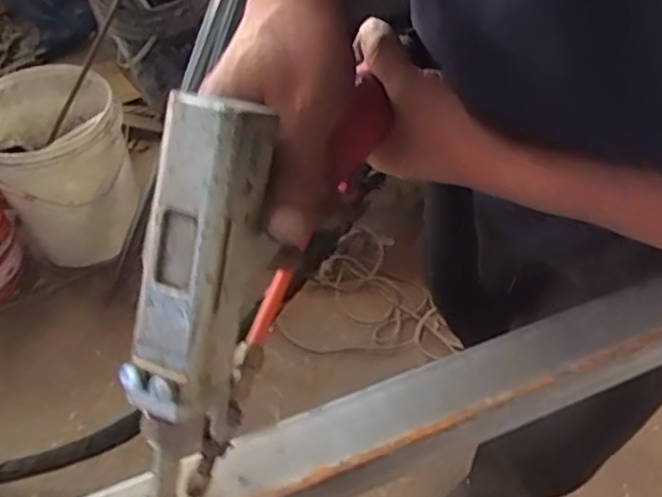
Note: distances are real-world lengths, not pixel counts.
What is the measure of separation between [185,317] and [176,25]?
167.9 centimetres

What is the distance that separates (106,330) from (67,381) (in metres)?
0.128

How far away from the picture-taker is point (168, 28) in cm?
177.1

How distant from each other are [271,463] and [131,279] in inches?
48.82

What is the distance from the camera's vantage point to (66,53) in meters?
2.446

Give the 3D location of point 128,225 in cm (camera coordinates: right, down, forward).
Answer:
(-47.3, -5.9, 161.4)

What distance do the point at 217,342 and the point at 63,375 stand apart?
1297mm

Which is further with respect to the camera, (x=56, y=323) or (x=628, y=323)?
(x=56, y=323)

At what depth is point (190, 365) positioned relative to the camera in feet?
0.907

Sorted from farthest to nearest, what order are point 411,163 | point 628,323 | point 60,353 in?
point 60,353, point 628,323, point 411,163

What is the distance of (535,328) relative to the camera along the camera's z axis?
0.428 m

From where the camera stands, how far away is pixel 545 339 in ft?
1.385

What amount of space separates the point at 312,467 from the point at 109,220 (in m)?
1.309

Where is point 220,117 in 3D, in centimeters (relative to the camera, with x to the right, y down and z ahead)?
(-4.0, -4.9, 25.0)

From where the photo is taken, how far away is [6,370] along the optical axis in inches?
58.43

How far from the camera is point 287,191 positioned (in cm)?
28.6

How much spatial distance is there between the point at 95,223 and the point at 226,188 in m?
1.393

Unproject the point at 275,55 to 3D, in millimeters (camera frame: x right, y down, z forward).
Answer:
(-24, -86, 292)

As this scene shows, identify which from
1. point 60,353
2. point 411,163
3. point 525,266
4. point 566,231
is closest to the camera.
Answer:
point 411,163

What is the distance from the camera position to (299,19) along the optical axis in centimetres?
30.0

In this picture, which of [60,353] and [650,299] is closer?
[650,299]

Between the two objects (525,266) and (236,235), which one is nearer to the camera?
(236,235)

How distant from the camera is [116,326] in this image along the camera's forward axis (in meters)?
1.490
